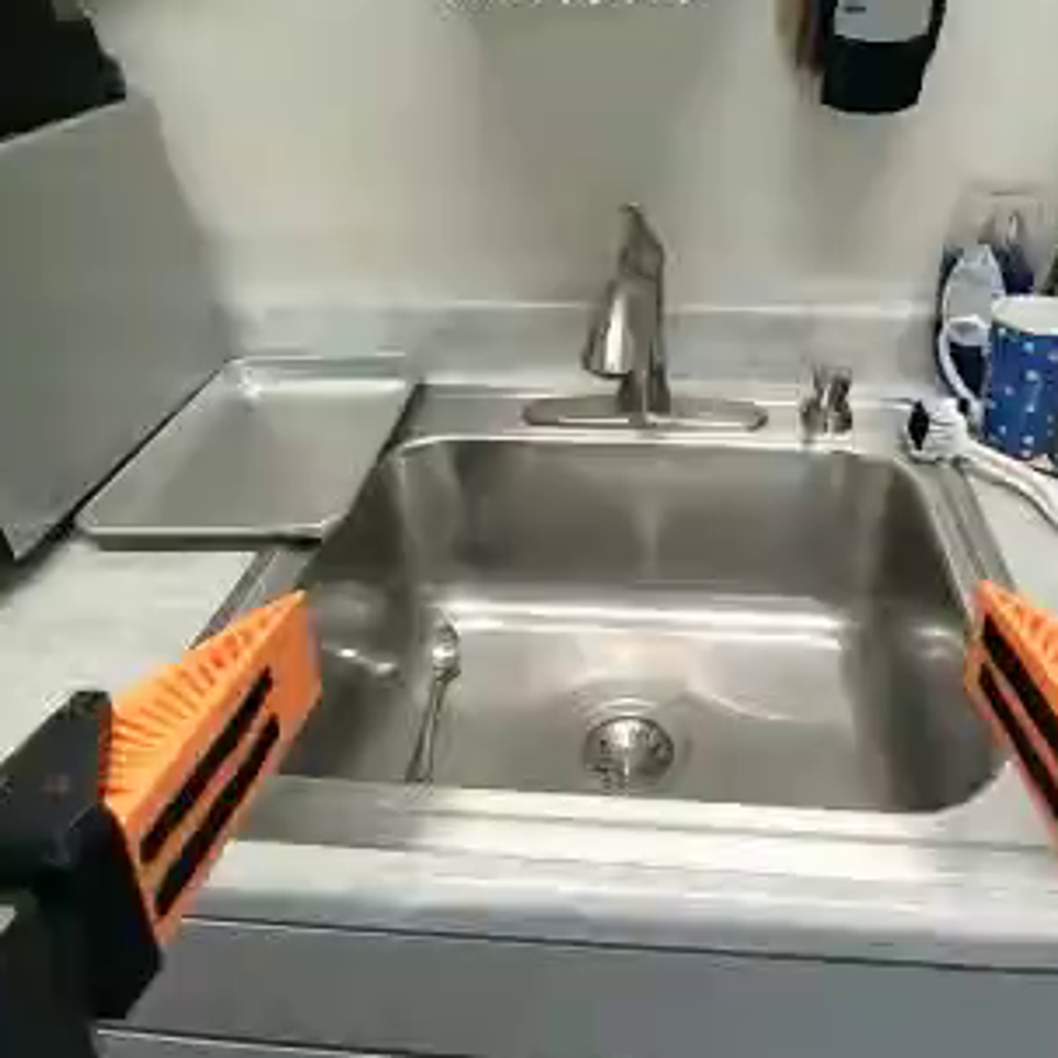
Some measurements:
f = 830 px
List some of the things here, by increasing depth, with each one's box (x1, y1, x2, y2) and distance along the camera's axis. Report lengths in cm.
1. metal faucet: [524, 206, 765, 429], 62.6 cm
2. metal tray: [77, 356, 416, 548], 82.0 cm
3. stainless steel sink: [286, 391, 999, 814], 91.3 cm

